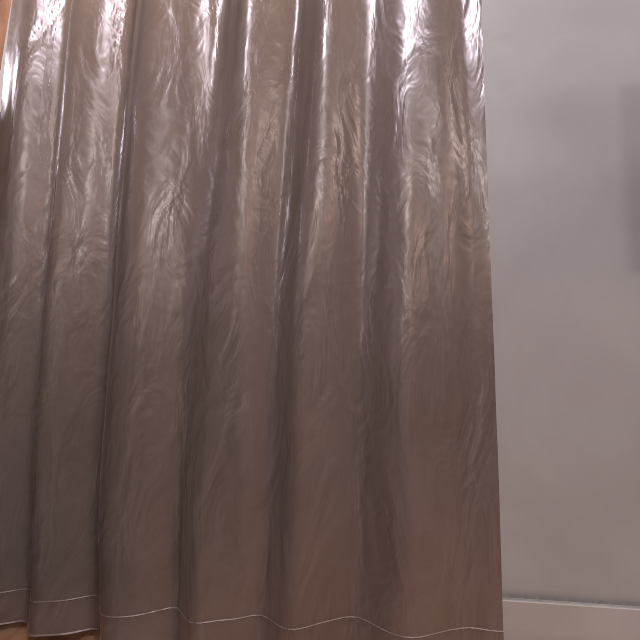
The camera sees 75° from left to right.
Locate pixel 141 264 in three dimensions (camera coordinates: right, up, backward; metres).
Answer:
(-0.331, 0.103, -0.767)

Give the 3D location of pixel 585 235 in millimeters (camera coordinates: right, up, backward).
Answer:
(536, 170, -836)

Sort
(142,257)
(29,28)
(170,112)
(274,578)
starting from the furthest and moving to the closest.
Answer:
(29,28) > (170,112) > (142,257) > (274,578)

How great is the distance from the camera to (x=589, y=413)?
78.4cm

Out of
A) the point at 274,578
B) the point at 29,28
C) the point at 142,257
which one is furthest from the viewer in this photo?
the point at 29,28

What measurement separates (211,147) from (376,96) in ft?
1.13

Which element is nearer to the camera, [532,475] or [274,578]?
[274,578]

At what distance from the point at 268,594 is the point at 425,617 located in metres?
0.26

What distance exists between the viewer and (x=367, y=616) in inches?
27.59

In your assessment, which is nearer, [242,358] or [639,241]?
[242,358]

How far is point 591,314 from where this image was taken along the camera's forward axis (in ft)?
2.66

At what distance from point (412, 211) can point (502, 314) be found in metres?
0.28

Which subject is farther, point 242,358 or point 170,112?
point 170,112

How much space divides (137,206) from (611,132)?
3.188ft

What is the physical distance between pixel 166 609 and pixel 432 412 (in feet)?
1.89

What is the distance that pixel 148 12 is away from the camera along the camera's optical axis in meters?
0.84

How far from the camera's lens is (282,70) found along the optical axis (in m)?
0.84

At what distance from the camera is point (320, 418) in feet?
2.36

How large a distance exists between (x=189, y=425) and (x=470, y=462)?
19.72 inches

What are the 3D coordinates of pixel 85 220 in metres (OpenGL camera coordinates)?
(-0.464, 0.197, -0.820)

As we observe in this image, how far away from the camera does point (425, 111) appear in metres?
0.80

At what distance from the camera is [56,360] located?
0.78 metres

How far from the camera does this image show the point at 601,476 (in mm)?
766
